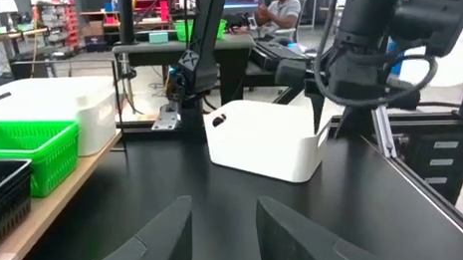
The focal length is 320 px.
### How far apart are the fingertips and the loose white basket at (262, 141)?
40.1cm in a straight line.

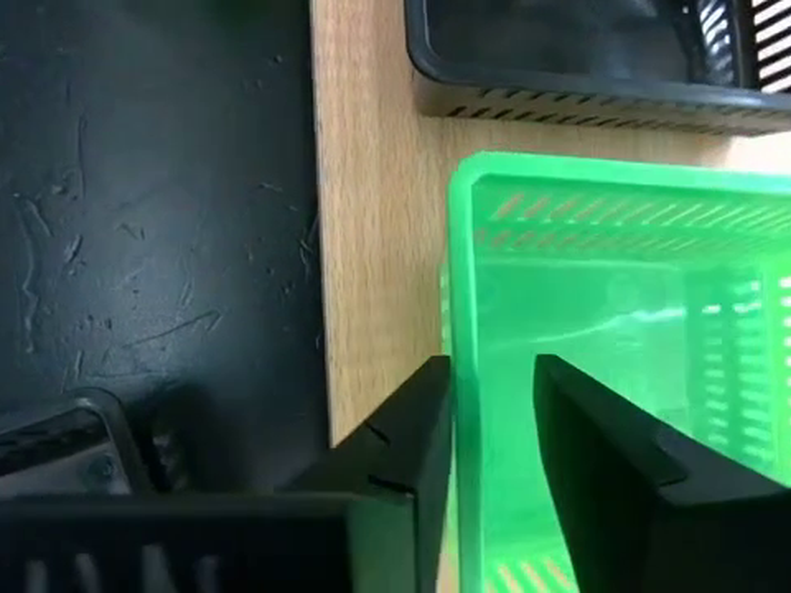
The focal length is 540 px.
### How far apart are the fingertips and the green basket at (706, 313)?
12.0cm in a straight line.

